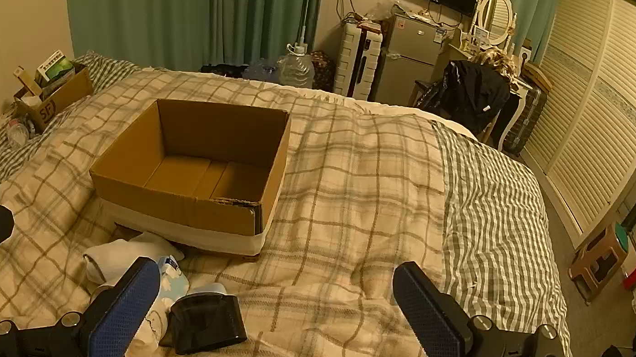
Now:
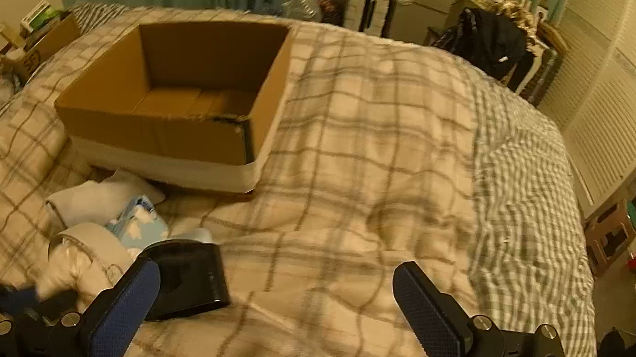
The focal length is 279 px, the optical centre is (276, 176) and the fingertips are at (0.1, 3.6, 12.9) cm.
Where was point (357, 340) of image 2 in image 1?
out of view
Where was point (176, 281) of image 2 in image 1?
[203, 324]
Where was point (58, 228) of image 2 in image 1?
[96, 279]
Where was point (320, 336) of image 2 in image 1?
out of view
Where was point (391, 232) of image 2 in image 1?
[370, 285]
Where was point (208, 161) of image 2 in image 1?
[225, 232]
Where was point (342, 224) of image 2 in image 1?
[330, 280]
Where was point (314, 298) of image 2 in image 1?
[308, 336]
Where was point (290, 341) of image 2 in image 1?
out of view
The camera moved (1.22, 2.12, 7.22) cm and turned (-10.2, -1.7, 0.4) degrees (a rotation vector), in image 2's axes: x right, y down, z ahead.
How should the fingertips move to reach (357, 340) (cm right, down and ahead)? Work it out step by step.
Match in image 1: out of view, so can't triangulate
Estimated depth ~ 18.2 cm
Right of the camera ~ 6.3 cm
Down from the camera ~ 12.8 cm
From the fingertips = (right, down, depth) - fingertips = (6.3, 12.8, 18.2) - (0.1, 3.6, 12.9) = (6.2, 9.2, 5.3) cm
Between the fingers? no
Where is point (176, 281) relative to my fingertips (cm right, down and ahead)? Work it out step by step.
Match in image 1: (203, 324)
Lens distortion: noticeable, but triangulation still works here
Corrected for the turn = (203, 324) rotated by (10.2, 1.7, -0.4) degrees = (218, 265)
Shift in x = 218 - 176 = 42 px
Pixels from centre = 218 - 276 = -58 px
Depth = (focal length * move right - pixels from centre * move ahead) / shift = (279 * 1.22 - (-58) * 7.22) / 42 = (340.38 - (-418.76)) / 42 = 759.14 / 42 = 18.1 cm
Right of the camera ~ -7.2 cm
Down from the camera ~ 7.6 cm
From the fingertips = (right, down, depth) - fingertips = (-7.2, 7.6, 18.1) - (0.1, 3.6, 12.9) = (-7.3, 4.0, 5.2) cm
Between the fingers? no
